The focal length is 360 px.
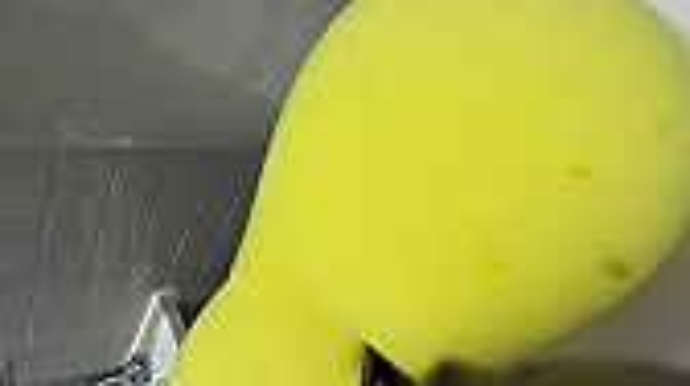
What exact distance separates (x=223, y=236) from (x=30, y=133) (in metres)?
0.51

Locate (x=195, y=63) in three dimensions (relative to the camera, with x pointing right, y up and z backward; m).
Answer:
(-0.135, 0.128, -0.344)

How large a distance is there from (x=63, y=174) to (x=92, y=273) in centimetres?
24.9

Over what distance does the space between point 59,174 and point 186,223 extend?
0.25m

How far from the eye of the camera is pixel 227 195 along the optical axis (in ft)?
2.40

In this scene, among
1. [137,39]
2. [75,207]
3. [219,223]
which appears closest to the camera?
[137,39]

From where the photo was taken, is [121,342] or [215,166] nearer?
[215,166]

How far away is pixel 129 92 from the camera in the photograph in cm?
33.9

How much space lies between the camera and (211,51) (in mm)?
342

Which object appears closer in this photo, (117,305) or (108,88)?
(108,88)

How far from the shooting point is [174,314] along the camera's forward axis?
0.81m

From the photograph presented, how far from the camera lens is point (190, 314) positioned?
0.88 meters

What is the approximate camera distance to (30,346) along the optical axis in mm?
733

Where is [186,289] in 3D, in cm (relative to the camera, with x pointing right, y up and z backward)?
(-36.1, -22.7, -87.1)

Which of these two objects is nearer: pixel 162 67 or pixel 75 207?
pixel 162 67

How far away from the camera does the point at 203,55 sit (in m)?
0.34

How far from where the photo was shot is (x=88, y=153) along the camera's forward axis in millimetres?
520

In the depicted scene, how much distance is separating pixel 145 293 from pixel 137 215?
0.836 feet

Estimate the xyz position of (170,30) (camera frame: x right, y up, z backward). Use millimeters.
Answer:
(-146, 147, -317)

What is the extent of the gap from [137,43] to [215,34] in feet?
0.22

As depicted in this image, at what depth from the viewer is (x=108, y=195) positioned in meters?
0.59

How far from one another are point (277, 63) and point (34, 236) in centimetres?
49.9

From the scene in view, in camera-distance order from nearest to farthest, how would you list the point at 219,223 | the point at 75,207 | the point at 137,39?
the point at 137,39 → the point at 75,207 → the point at 219,223
